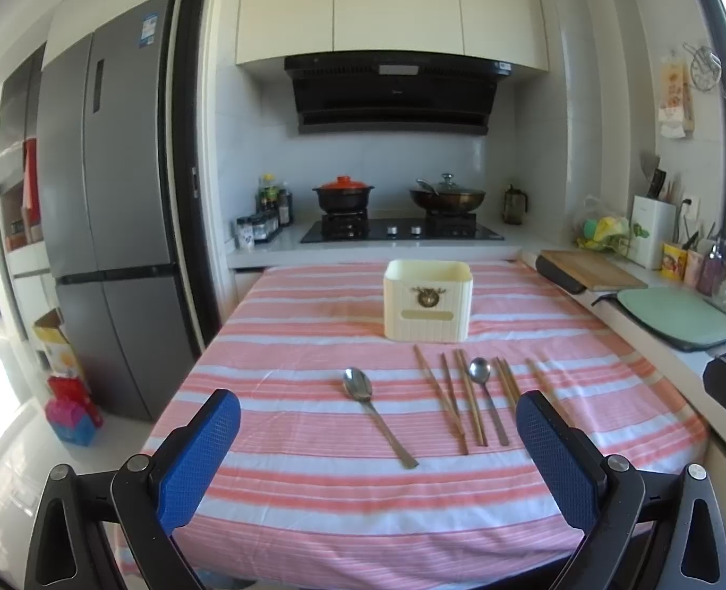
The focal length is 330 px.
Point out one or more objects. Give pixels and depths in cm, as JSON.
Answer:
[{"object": "cream utensil holder", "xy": [428, 301], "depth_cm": 56.9}, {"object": "pink striped tablecloth", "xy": [300, 500], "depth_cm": 29.8}, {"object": "gas stove", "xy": [401, 229], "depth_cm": 127.1}, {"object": "grey fridge", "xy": [109, 203], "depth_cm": 90.9}]

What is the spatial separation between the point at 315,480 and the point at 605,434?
389mm

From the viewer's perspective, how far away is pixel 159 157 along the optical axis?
0.860 meters

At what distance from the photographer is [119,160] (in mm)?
855

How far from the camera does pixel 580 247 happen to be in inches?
41.20

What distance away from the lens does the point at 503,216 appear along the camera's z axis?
1.516 meters

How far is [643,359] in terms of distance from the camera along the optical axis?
1.524 feet

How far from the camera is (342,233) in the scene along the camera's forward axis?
1.238m

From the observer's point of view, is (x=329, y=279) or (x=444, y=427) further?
(x=329, y=279)

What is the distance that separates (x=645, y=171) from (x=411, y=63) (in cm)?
98.3

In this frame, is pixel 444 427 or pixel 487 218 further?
pixel 487 218

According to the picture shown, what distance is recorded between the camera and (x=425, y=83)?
1.164m

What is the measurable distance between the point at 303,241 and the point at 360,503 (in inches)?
37.65

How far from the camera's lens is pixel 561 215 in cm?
109.1

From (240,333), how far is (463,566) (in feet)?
1.909

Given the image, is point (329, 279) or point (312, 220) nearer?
point (329, 279)

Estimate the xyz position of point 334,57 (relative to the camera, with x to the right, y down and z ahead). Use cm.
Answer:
(-11.6, -87.9, 97.8)

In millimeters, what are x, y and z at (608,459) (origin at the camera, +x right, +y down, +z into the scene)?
(66, 44, 62)
